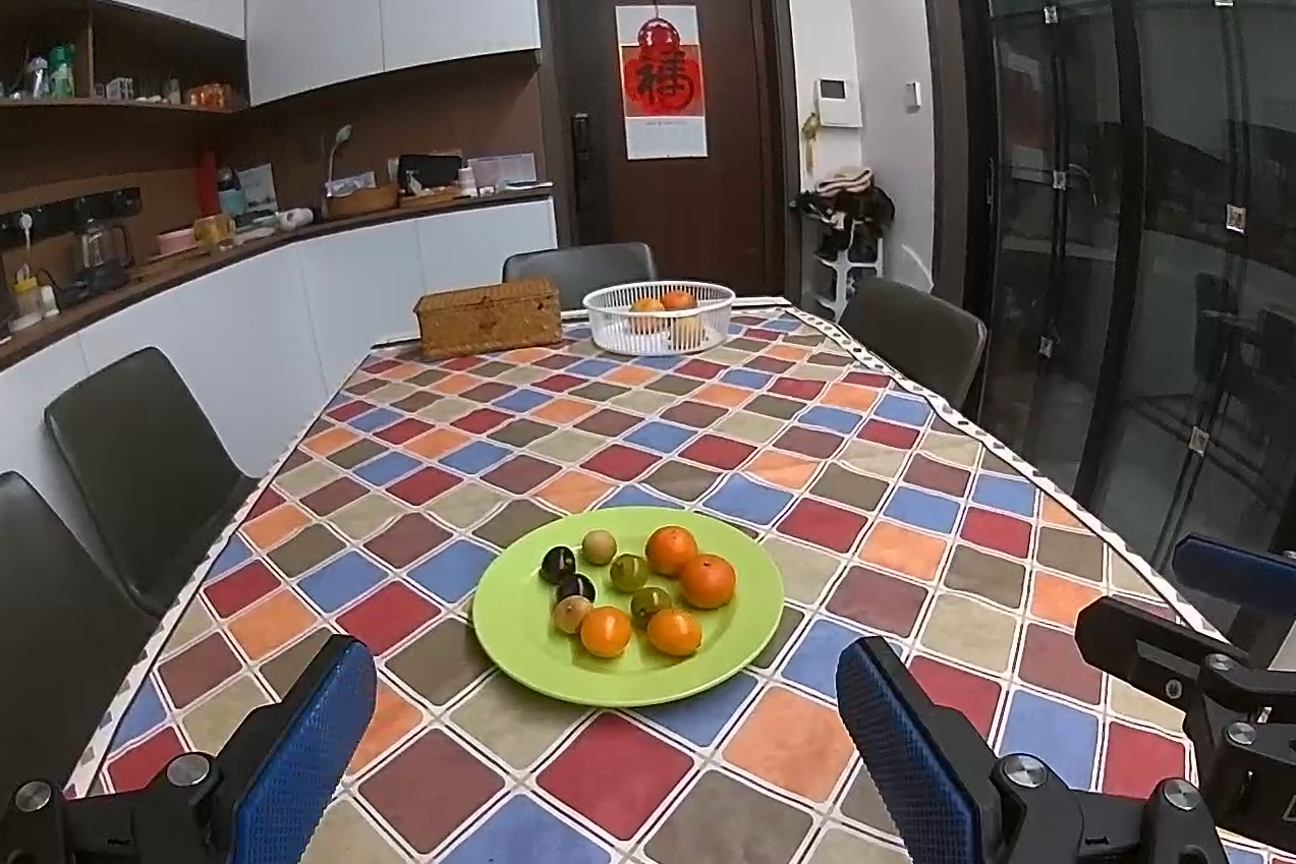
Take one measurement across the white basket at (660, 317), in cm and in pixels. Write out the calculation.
Actual span ≈ 23.6 cm
Opposite edges: (588, 320), (731, 316)
Span in the image = √((731 − 588)² + (320 − 316)²) = 143 px
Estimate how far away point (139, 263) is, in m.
1.461
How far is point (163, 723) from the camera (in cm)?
35.0
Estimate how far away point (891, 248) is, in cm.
208.7
